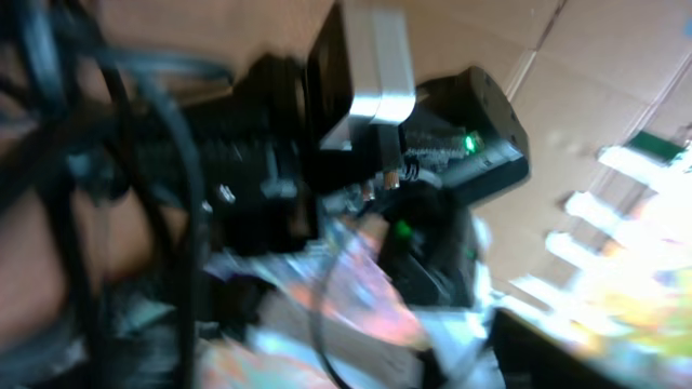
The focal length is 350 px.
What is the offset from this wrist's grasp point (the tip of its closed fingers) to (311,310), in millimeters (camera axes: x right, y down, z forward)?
(-44, 110, 344)

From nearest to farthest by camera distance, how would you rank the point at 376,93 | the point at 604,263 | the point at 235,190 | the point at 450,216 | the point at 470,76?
the point at 376,93, the point at 235,190, the point at 470,76, the point at 450,216, the point at 604,263

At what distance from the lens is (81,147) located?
12.5cm

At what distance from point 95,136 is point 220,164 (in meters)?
0.043

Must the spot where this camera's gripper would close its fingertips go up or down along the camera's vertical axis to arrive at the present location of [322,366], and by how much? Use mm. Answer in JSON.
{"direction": "down", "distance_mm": 167}

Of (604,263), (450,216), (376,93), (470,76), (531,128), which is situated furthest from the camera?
(604,263)

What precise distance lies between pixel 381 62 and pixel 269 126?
58 millimetres

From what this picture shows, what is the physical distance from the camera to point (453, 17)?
828mm

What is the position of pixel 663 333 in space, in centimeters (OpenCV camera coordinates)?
(87.3, 38.1, 96.2)

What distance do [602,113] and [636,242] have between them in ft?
1.163

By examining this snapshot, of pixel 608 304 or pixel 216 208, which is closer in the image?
pixel 216 208

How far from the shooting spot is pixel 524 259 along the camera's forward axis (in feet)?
3.168

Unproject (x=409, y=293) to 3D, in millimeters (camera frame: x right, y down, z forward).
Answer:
(44, 69, 248)

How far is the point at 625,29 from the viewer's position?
78.3cm

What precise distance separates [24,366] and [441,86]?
0.414 metres

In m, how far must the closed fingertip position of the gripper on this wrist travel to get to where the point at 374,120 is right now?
0.065

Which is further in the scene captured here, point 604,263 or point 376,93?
point 604,263

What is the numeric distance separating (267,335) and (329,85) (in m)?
0.349

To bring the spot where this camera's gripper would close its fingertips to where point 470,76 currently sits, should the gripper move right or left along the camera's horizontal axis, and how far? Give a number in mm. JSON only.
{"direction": "right", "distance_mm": 65}

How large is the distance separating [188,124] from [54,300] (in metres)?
0.302

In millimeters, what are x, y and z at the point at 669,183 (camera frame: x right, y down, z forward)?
(792, -30, 855)

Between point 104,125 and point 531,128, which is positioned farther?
point 531,128

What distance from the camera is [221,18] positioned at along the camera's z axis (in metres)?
0.372

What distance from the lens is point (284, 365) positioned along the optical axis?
120.0 centimetres

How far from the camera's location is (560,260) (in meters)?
0.951

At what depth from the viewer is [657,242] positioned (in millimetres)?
897

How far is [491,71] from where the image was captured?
2.785 ft
